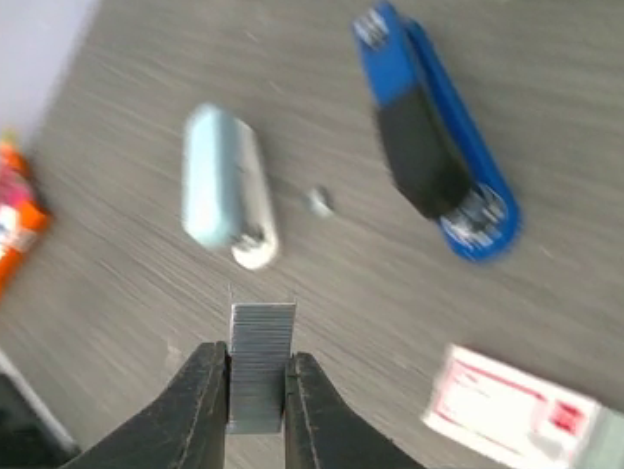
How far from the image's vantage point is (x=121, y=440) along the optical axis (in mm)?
88

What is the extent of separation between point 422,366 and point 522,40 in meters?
0.17

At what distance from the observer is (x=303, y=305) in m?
0.38

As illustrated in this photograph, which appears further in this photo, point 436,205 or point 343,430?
point 436,205

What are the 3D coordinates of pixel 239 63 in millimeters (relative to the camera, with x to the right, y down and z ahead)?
(-52, -120, 486)

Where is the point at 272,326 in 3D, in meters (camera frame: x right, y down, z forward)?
(-0.008, 0.018, 0.133)

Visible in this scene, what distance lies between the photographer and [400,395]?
0.33m

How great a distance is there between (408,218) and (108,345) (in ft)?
0.81

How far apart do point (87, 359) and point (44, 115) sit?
10.89 inches

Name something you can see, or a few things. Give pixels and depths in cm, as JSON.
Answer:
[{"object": "staples", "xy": [261, 333], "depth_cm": 13.3}]

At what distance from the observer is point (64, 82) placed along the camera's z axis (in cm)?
64.0

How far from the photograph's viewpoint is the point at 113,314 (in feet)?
1.59

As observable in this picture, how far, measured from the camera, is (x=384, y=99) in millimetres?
324

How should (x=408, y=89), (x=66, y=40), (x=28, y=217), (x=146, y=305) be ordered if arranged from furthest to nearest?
(x=66, y=40), (x=28, y=217), (x=146, y=305), (x=408, y=89)

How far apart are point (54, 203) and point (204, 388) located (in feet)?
1.71

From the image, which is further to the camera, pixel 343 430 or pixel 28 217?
pixel 28 217

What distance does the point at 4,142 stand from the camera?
25.00 inches

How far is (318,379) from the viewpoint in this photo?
4.69 inches
